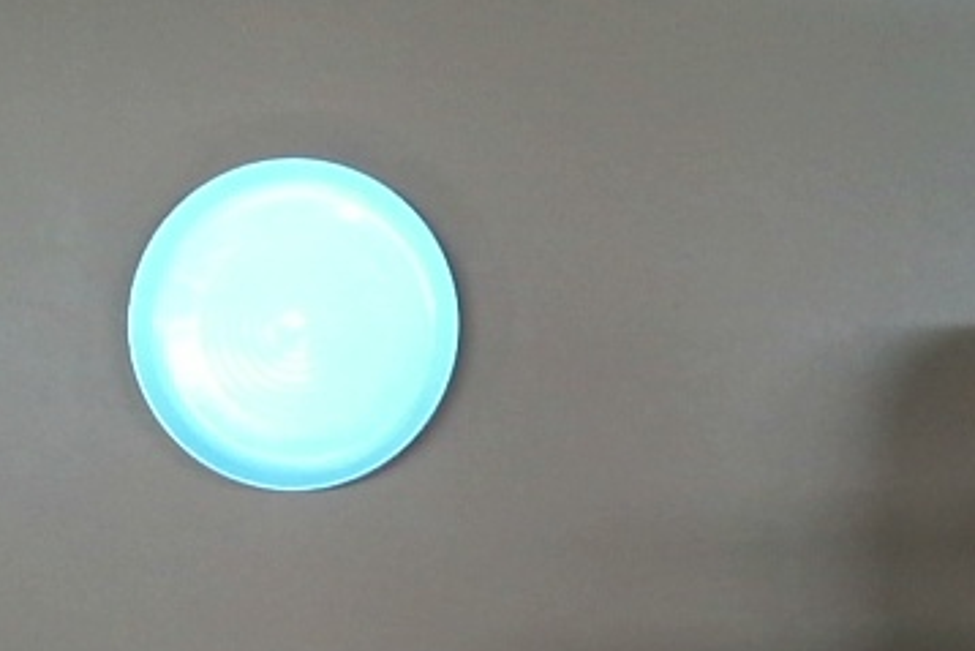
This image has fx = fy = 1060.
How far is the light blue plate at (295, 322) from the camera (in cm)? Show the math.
Physical size ≈ 18.6 cm
Edges: (294, 159), (294, 488)
Apparent size = 488 − 159 = 329 px
Distance from the camera = focal length × physical size ÷ apparent size = 1060 × 18.6 ÷ 329 = 59.9 cm
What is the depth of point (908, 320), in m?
0.61
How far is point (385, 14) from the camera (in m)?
0.60
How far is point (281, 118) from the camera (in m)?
0.60
